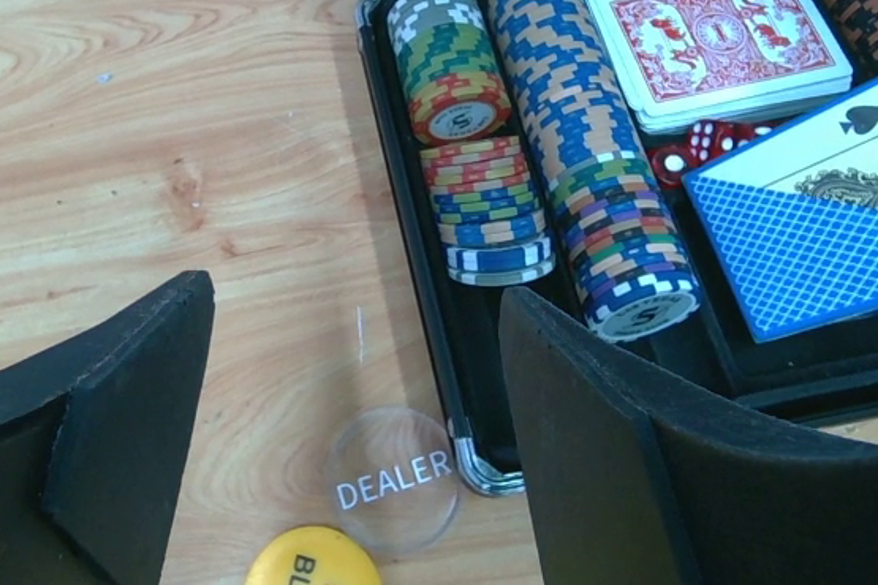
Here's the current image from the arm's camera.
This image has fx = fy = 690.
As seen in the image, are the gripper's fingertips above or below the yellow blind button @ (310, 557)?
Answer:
The gripper's fingertips appear above the yellow blind button @ (310, 557) in the image.
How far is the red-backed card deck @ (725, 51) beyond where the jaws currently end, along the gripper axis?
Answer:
15.1 cm from the fingertips.
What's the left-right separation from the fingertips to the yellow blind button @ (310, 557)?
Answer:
1.5 cm left to line up with the yellow blind button @ (310, 557).
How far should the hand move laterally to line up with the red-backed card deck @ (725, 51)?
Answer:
14.9 cm right to line up with the red-backed card deck @ (725, 51).
